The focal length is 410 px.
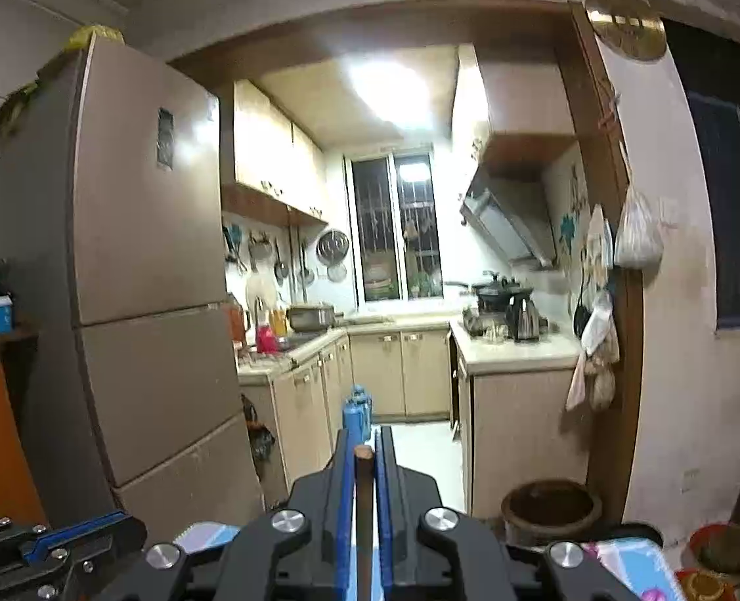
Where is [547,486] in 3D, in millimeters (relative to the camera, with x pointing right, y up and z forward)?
(741, -747, 1413)

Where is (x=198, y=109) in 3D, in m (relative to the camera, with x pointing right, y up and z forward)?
(-0.524, 0.608, 1.075)

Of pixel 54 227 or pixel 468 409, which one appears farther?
pixel 468 409

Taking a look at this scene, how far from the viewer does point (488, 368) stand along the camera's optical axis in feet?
4.915

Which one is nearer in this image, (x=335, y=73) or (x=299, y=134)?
(x=335, y=73)

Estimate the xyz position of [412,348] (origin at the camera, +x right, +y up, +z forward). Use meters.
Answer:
(0.318, -0.357, 3.020)

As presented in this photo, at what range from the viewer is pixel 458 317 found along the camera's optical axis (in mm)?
2982

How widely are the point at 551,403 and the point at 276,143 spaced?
211.8 cm

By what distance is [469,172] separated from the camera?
2260 mm

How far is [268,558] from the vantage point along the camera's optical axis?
0.202 feet

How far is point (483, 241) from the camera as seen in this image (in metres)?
3.322

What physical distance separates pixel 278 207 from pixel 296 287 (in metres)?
1.060

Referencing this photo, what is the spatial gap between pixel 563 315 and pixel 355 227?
2.126 metres

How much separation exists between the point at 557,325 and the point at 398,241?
72.61 inches

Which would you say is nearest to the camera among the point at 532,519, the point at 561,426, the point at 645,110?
the point at 645,110

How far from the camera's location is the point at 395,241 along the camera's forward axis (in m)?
3.586

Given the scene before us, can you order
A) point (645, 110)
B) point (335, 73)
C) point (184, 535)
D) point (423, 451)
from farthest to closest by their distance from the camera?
point (423, 451)
point (335, 73)
point (645, 110)
point (184, 535)

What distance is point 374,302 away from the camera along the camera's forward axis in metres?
3.615

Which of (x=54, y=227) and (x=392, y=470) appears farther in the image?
(x=54, y=227)

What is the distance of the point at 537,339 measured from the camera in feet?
6.002

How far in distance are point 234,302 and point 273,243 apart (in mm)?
1068

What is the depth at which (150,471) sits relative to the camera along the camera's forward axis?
0.790 m

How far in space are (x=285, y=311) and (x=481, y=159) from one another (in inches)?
72.49
